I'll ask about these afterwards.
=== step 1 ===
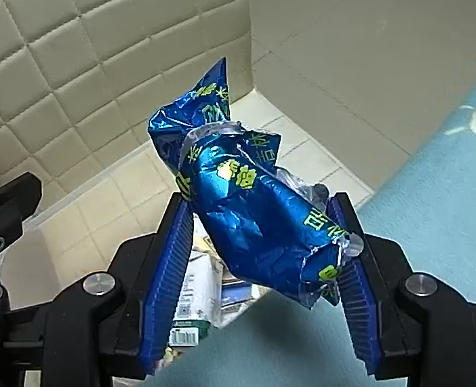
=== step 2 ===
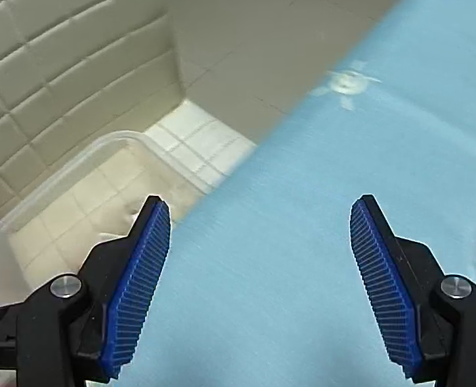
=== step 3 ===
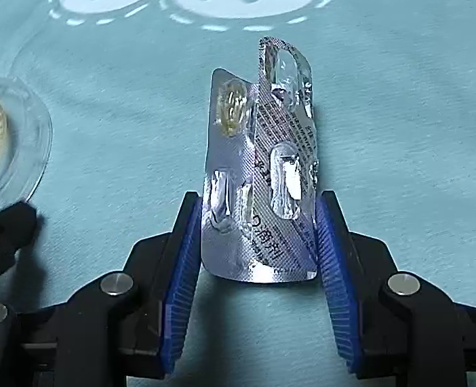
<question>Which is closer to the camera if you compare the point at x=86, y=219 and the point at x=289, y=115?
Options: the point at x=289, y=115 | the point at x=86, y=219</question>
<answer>the point at x=289, y=115</answer>
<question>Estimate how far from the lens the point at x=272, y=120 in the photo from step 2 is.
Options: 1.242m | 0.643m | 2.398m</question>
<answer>1.242m</answer>
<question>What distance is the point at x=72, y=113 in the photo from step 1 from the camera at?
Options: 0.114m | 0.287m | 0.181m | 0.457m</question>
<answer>0.457m</answer>
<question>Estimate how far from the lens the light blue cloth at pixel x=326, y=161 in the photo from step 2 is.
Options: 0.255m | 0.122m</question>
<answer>0.255m</answer>
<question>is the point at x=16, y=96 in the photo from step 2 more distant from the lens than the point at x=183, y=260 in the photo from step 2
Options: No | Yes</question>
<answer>Yes</answer>
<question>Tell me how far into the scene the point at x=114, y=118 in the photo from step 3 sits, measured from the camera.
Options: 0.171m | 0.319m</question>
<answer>0.171m</answer>
